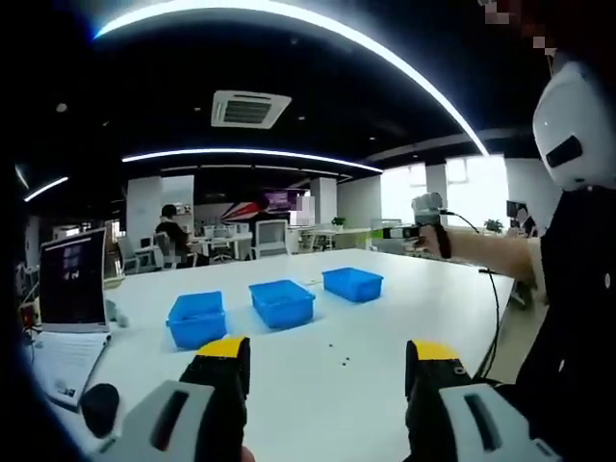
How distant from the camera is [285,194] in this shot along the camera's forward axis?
3427 mm

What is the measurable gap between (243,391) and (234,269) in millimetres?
944

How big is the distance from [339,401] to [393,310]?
0.30 meters

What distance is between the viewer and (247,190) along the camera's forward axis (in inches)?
197.91

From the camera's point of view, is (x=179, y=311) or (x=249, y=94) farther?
(x=249, y=94)

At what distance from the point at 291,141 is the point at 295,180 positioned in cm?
207.0

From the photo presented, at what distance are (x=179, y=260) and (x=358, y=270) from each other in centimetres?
234.7

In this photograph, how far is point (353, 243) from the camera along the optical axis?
15.642ft

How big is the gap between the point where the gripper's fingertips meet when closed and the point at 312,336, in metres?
0.27

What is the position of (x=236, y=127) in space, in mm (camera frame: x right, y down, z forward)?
(-1351, -1903, 2540)

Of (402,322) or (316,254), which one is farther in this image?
(316,254)

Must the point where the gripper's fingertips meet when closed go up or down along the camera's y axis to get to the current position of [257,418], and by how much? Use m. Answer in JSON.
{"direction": "down", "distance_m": 0.144}

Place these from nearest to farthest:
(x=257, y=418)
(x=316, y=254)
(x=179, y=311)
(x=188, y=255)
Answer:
(x=257, y=418) → (x=179, y=311) → (x=316, y=254) → (x=188, y=255)

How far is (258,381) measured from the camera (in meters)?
0.23

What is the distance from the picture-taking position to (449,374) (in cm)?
6.3

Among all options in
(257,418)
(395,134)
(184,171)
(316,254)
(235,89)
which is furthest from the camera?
(184,171)

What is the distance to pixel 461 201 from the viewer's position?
3728 mm

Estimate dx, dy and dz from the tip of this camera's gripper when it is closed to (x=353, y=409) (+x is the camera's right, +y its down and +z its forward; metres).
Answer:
(0.039, 0.139, 0.059)

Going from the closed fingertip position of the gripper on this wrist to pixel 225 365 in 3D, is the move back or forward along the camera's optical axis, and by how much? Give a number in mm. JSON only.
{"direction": "back", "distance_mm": 48}

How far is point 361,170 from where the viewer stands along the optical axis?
5.07 m

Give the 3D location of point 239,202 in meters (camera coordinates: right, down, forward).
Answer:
(-2.207, -1.237, 4.939)

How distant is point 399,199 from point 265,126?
3674 millimetres

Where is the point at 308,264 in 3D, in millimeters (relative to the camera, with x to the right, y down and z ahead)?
(-72, 74, 1015)

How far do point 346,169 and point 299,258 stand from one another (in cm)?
463.1

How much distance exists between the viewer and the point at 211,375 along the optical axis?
0.07 m

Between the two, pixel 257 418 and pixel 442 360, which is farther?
pixel 257 418

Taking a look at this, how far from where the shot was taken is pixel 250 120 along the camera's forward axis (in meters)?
2.25
